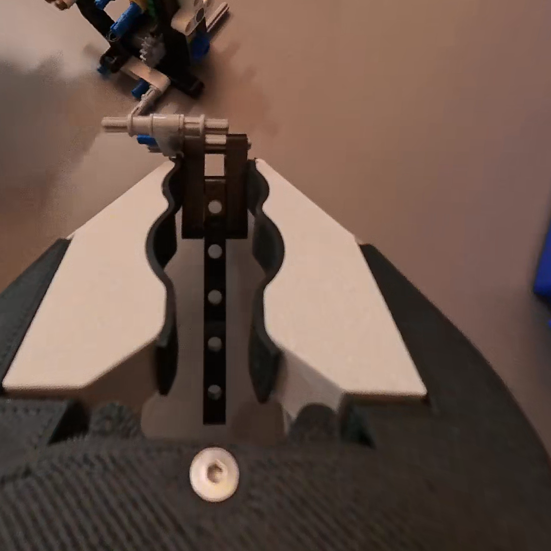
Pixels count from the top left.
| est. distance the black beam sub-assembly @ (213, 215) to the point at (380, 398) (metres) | 0.09 |
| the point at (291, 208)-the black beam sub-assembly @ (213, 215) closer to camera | point at (291, 208) |
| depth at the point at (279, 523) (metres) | 0.05 |
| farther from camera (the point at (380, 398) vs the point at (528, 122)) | point at (528, 122) |
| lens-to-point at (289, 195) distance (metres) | 0.11 |
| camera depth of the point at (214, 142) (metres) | 0.13 |
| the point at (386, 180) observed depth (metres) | 0.19 |
